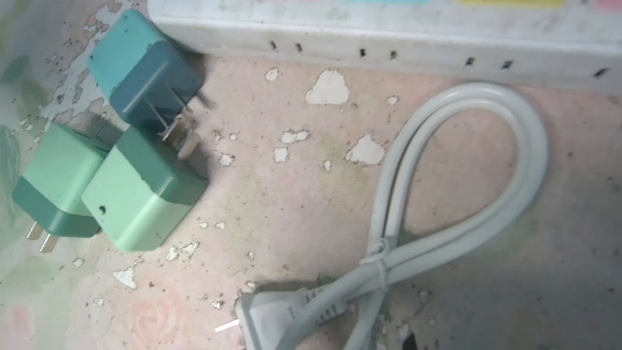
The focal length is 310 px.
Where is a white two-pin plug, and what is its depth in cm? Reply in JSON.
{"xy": [264, 329], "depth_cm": 13.0}
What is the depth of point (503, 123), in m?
0.132
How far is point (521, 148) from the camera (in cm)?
12.4
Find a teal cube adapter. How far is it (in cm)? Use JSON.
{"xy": [139, 75], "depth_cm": 15.3}
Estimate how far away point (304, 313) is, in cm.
11.5
